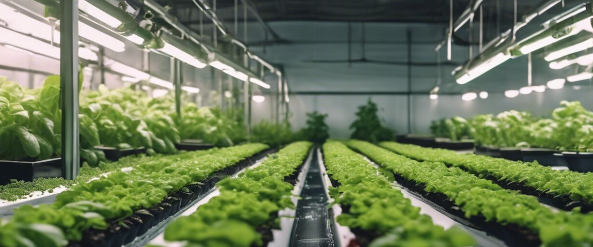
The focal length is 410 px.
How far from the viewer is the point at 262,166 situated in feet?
8.63

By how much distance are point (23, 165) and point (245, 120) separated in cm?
770

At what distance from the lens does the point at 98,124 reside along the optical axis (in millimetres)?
3505

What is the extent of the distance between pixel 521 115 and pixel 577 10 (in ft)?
7.64

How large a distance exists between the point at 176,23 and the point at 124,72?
1625mm

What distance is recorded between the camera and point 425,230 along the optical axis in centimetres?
102

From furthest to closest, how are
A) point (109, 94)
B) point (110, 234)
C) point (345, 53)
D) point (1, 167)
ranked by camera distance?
point (345, 53), point (109, 94), point (1, 167), point (110, 234)

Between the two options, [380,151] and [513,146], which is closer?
[380,151]

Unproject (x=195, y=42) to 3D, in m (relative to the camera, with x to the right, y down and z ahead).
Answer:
(-1.12, -0.89, 4.50)

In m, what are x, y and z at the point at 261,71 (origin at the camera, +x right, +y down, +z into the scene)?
(-0.76, -1.13, 8.81)

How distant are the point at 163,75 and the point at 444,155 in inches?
377

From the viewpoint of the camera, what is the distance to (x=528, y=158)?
14.4ft

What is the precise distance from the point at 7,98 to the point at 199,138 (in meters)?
3.42

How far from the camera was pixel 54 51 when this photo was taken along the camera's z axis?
11.7 feet

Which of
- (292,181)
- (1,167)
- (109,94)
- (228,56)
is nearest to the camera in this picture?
(1,167)

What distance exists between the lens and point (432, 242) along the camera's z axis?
919 mm

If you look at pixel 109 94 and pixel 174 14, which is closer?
pixel 109 94

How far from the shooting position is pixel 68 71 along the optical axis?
93.0 inches

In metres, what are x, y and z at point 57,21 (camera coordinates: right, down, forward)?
(-1.85, -0.79, 3.13)

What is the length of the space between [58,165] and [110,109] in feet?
4.85

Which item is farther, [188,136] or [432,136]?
[432,136]

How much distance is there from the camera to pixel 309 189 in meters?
3.80

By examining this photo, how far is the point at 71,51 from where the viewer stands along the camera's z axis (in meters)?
2.37
